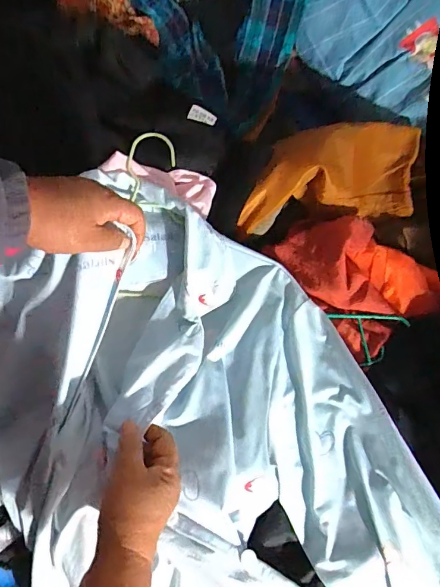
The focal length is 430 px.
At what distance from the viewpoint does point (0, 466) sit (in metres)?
0.48

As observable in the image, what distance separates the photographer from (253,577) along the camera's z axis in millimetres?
446

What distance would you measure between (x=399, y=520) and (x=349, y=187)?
391mm

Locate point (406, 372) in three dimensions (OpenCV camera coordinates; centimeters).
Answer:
(40.0, 16.9, 91.8)

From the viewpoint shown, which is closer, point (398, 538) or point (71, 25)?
point (398, 538)

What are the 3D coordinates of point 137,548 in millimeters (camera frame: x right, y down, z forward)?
(-67, 208, 349)

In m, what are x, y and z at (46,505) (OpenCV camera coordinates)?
(-0.176, 0.215, 0.436)

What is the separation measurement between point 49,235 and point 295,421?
1.117ft

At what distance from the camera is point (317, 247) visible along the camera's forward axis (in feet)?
1.79

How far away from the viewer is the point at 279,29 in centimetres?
60.9

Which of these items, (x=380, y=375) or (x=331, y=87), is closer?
(x=331, y=87)

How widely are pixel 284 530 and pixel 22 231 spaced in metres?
0.42

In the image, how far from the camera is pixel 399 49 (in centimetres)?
57.8

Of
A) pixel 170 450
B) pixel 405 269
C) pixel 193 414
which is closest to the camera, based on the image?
pixel 170 450

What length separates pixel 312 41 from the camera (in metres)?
0.61

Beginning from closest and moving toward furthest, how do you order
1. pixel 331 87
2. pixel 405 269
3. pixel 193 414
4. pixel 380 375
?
pixel 193 414, pixel 405 269, pixel 331 87, pixel 380 375

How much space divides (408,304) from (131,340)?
0.35m

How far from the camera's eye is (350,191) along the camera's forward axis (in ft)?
1.80

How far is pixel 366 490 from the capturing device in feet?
1.59

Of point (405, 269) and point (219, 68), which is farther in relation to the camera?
point (219, 68)

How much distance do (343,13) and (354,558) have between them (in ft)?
2.21

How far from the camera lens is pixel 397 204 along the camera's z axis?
57.8cm

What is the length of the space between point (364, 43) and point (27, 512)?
0.71 metres
